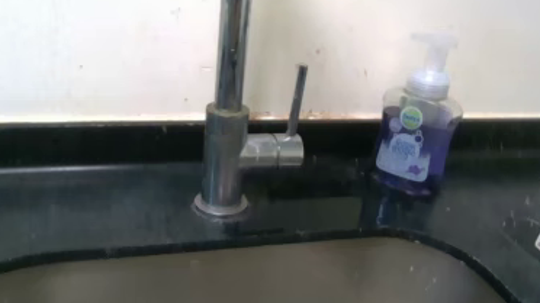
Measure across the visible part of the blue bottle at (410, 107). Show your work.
Actual span ≈ 8.1 cm
Opposite edges: (383, 99), (457, 123)
Span in pixels = √((457 − 383)² + (123 − 99)²) = 78 px
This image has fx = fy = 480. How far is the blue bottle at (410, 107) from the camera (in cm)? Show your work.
Distance from the camera = focal length × actual span ÷ span in pixels = 480 × 8.1 ÷ 78 = 49.8 cm
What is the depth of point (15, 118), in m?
0.463
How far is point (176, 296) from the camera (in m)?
0.415
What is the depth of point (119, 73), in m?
0.470
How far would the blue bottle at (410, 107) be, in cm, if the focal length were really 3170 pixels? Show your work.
Distance from the camera = focal length × actual span ÷ span in pixels = 3170 × 8.1 ÷ 78 = 329.2 cm
